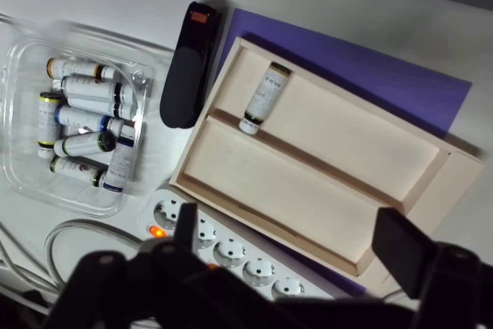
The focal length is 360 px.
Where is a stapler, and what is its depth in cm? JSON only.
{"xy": [189, 69], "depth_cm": 35.6}
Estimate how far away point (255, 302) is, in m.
0.087
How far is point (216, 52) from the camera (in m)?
0.396
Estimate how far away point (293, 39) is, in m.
0.383
